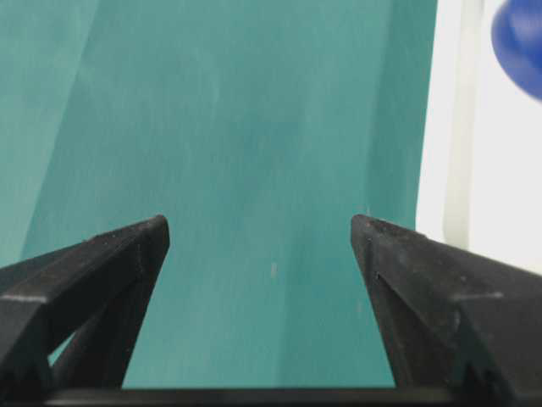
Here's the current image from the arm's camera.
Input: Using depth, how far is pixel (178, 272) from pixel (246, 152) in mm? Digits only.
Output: 66
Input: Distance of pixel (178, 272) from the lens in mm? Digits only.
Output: 243
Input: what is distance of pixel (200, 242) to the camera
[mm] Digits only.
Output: 248
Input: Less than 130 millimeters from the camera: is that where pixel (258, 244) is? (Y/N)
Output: N.
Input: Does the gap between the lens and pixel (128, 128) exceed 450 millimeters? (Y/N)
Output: N.
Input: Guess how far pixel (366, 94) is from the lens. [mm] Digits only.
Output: 280
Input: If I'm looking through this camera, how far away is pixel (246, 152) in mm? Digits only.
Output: 262
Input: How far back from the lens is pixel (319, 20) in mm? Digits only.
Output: 287
